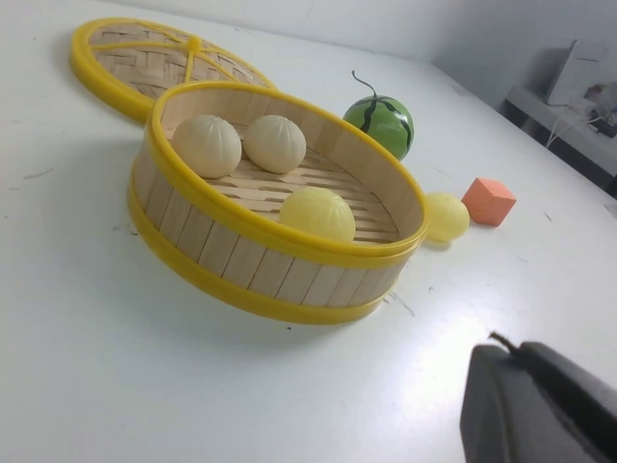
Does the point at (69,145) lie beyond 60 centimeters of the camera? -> No.
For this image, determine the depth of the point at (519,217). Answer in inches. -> 28.0 inches.
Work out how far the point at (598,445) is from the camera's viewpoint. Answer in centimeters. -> 8.8 centimeters.
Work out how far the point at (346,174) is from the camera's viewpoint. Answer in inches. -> 21.3 inches.
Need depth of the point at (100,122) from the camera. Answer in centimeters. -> 49.7 centimeters.
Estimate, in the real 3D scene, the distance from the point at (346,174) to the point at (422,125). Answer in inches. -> 13.6 inches.
